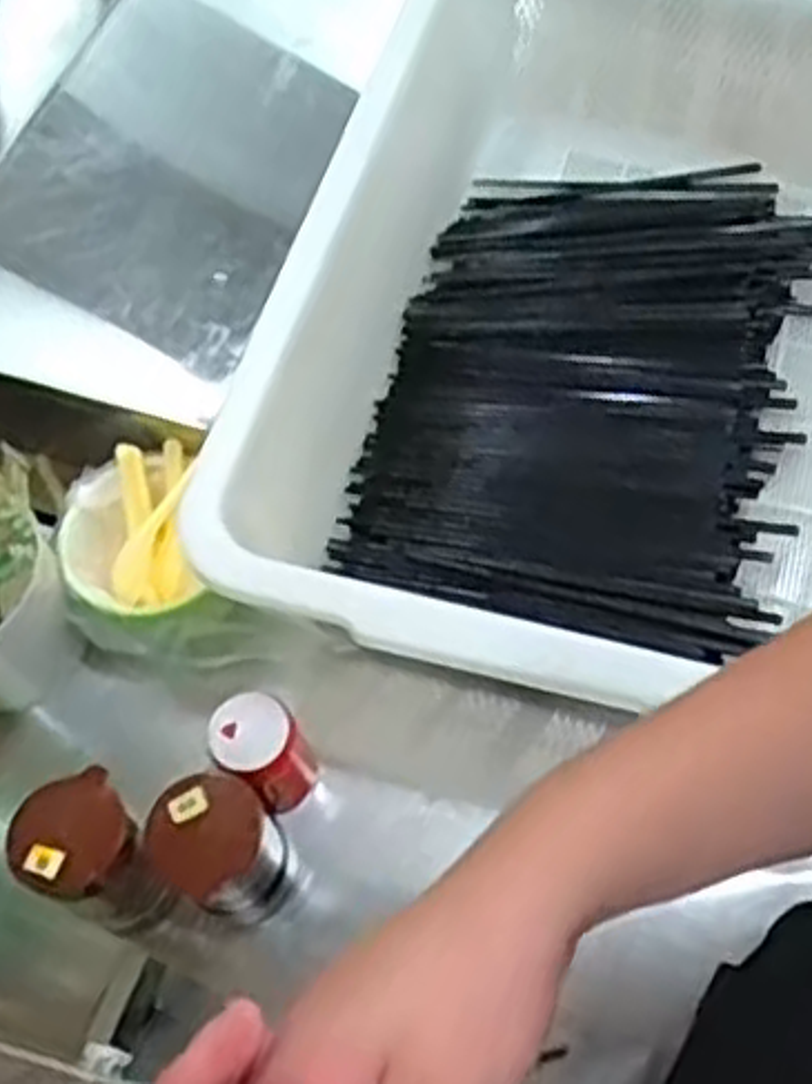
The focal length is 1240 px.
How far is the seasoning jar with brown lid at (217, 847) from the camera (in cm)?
69.1
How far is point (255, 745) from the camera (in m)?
0.702
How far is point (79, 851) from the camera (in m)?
0.650
